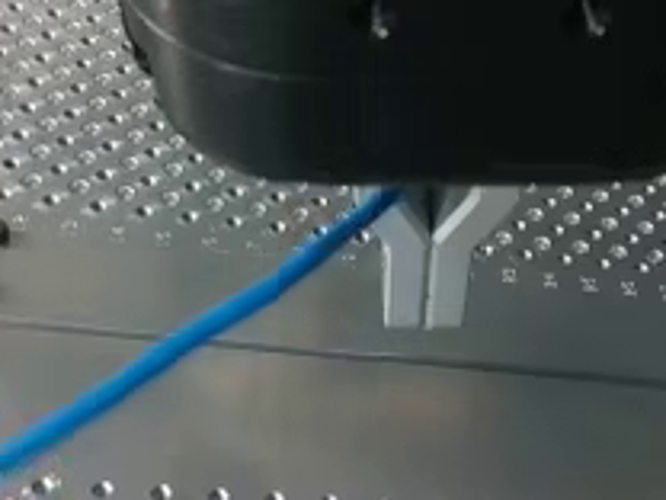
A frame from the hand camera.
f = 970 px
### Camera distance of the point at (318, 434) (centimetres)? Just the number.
37.1

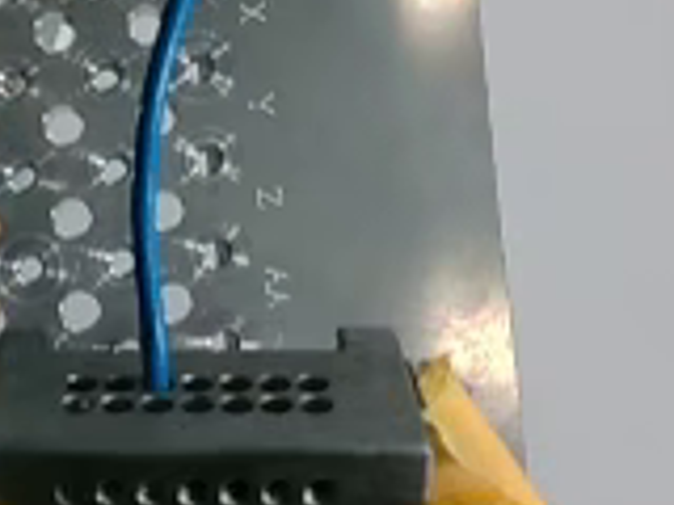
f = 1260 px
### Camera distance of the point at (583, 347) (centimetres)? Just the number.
29.6

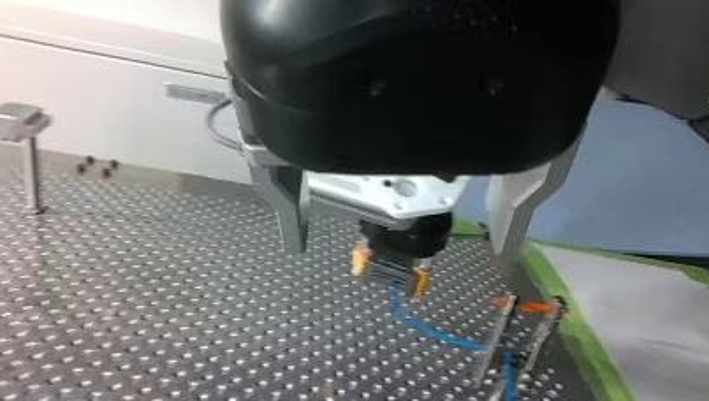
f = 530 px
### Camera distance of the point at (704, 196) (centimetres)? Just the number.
91.6

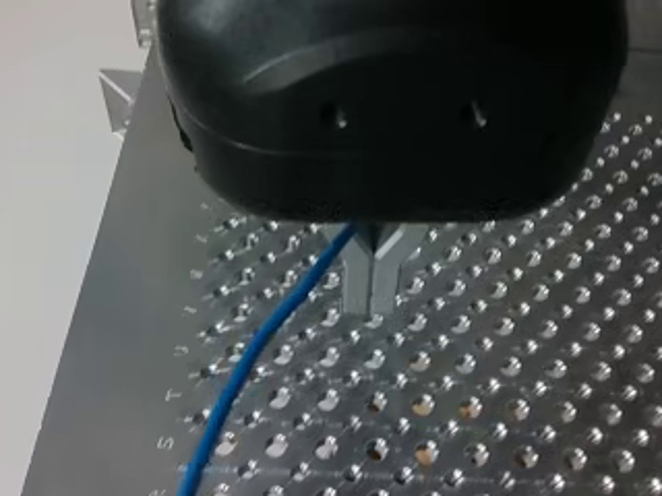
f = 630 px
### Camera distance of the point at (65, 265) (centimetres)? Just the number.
29.6

